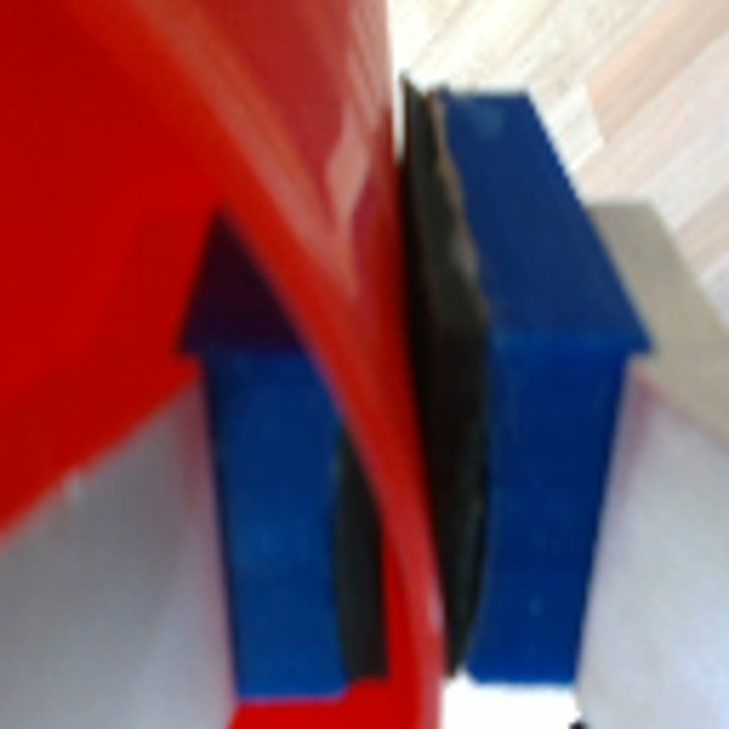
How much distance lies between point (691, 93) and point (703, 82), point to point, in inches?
0.3 in
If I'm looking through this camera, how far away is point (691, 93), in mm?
404 mm
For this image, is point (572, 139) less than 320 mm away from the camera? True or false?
false
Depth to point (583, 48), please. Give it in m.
0.385 m
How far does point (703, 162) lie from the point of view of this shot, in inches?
16.7 in
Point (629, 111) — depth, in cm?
40.4 cm
